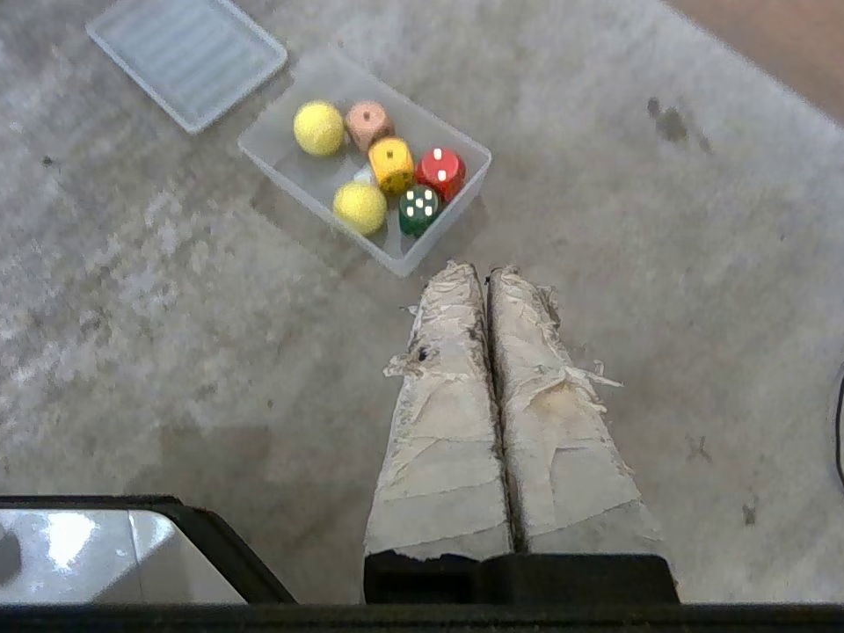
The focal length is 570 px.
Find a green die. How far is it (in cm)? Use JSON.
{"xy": [421, 205], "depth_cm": 66.3}
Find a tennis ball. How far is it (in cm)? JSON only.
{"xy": [320, 128], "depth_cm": 69.8}
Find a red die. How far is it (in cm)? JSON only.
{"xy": [441, 170], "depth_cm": 67.9}
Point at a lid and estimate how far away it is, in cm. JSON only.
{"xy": [191, 47], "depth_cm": 81.2}
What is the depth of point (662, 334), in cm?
66.1
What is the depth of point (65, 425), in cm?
66.1
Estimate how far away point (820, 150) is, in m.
0.725
